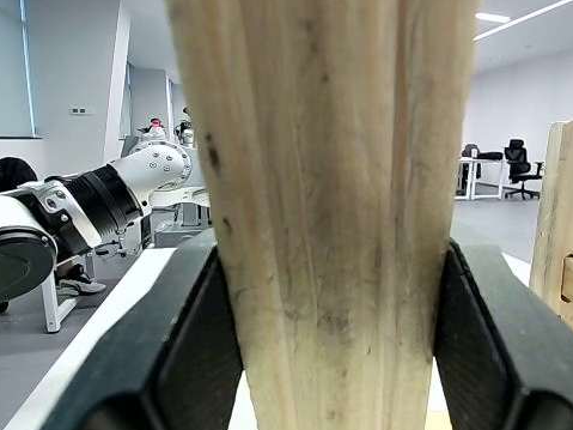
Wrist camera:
**Find the distance between point <556, 181> and the camera. I need it in inches. Roughly is fine.**
I'd say 8 inches.

**Measure the straight-line distance from point <284, 66> to point <46, 207>. I need it in inches. Roughly is fine.**
About 14 inches apart.

**please estimate depth for point <46, 207>
I need it in inches. Roughly is fine.**
13 inches, roughly.

